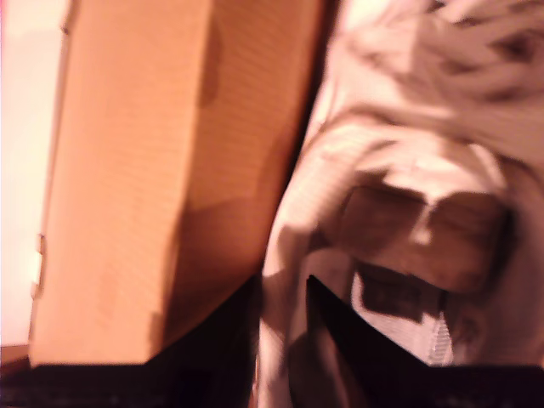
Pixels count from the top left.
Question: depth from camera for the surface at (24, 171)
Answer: Around 10.3 inches.

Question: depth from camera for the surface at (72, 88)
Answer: Around 8.9 inches.

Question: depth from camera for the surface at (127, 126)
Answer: Around 5.7 inches.

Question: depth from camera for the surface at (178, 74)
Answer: Around 4.5 inches.

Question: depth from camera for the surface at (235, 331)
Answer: Around 3.6 inches.

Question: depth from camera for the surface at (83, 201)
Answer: Around 7.4 inches.

